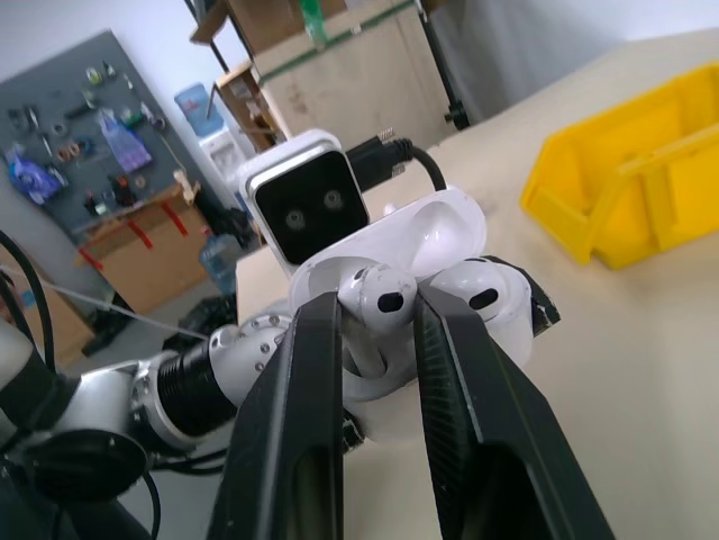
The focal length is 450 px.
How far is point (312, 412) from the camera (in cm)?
6.1
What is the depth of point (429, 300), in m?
0.09
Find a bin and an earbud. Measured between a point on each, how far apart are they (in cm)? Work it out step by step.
Bin: at (622, 186), depth: about 27.9 cm
Earbud: at (378, 295), depth: about 9.3 cm
Offset across the image: about 17.6 cm
Depth offset = 27.9 - 9.3 = 18.6 cm
Distance = sqrt(offset across the image^2 + depth offset^2) = sqrt(17.6^2 + 18.6^2) = 25.6 cm
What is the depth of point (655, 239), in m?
0.31
